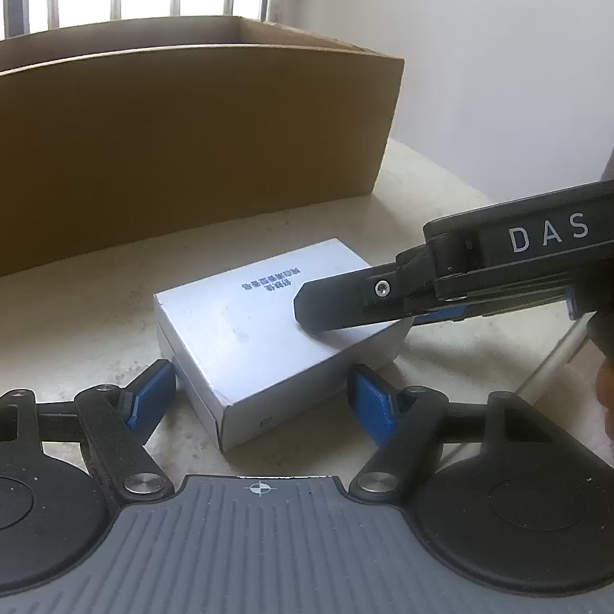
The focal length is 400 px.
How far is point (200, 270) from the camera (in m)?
0.22
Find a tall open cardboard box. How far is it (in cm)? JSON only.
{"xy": [124, 151], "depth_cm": 18.9}
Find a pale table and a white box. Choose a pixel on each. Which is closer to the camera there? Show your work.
Pale table: at (24, 330), depth ~ 17.1 cm
White box: at (256, 319), depth ~ 13.6 cm
Comparison: 13.6 < 17.1
Closer: white box
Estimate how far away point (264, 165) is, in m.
0.24
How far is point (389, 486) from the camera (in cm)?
6.1
